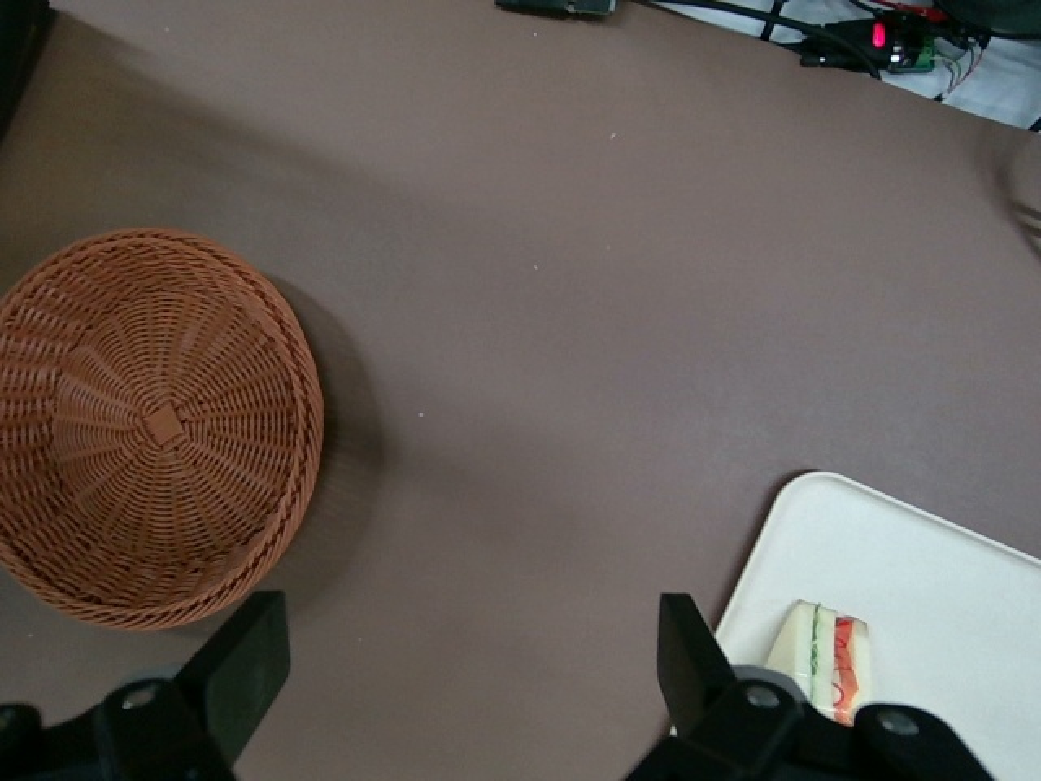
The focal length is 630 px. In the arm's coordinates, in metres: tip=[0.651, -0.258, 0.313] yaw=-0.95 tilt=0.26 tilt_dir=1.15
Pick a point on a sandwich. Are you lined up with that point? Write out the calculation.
Sandwich: pixel (825, 654)
Where the gripper would land: (562, 492)
Error right in the image ~ 0.175 m
Error up in the image ~ -0.104 m
Image right, in the arm's axes = (cos(yaw), sin(yaw)) = (cos(-0.95), sin(-0.95)) = (0.582, -0.813)
Image up, in the arm's axes = (-sin(yaw), cos(yaw)) = (0.813, 0.582)
Move = error right * image right + error up * image up = 0.175 * (0.582, -0.813) + (-0.104) * (0.813, 0.582) = (0.017, -0.203) m
Goal = tip + move = (0.651, -0.258) + (0.017, -0.203) = (0.668, -0.461) m
Length of the move = sqrt(0.017**2 + (-0.203)**2) = 0.204 m
Lined up (within 0.02 m)? 0.204 >= 0.02, so no
